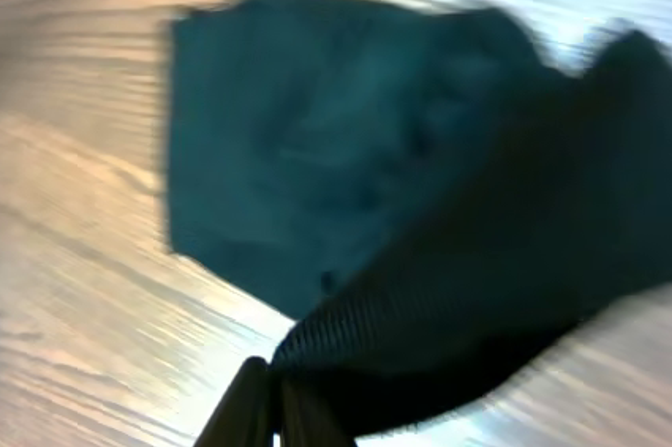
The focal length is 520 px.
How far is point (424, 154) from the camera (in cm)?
27.8
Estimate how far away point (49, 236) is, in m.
0.40
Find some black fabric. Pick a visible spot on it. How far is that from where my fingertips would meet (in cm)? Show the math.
Where the fingertips would meet: at (274, 386), depth ≈ 9.5 cm
Black fabric: at (440, 193), depth ≈ 27.6 cm
Forward = object depth - fingertip depth = 27.6 - 9.5 = 18.1 cm
Right of the fingertips ≈ 8.9 cm
Down from the fingertips ≈ -3.7 cm
Distance = sqrt(forward^2 + right^2 + down^2) = sqrt(18.1^2 + 8.9^2 + (-3.7)^2) = 20.5 cm
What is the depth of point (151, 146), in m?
0.35
